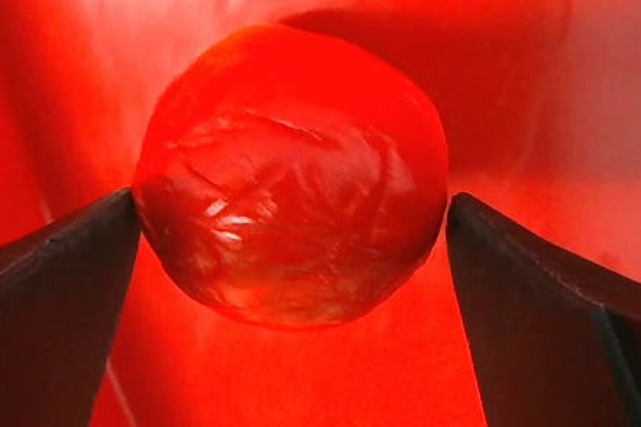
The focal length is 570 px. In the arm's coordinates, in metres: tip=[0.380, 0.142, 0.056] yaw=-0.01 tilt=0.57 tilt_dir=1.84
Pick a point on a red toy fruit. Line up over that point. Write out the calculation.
Red toy fruit: pixel (291, 172)
Where the gripper would land: (289, 205)
Error right in the image ≈ 0.007 m
Error up in the image ≈ 0.020 m
Image right, in the arm's axes = (cos(yaw), sin(yaw)) = (cos(-0.01), sin(-0.01)) = (1.000, -0.010)
Image up, in the arm's axes = (-sin(yaw), cos(yaw)) = (0.010, 1.000)
Move = error right * image right + error up * image up = 0.007 * (1.000, -0.010) + 0.020 * (0.010, 1.000) = (0.007, 0.020) m
New position = tip + move = (0.380, 0.142) + (0.007, 0.020) = (0.387, 0.162) m
Length of the move = sqrt(0.007^2 + 0.020^2) = 0.021 m
Lined up to begin with (within 0.02 m)? 0.021 >= 0.02, so no
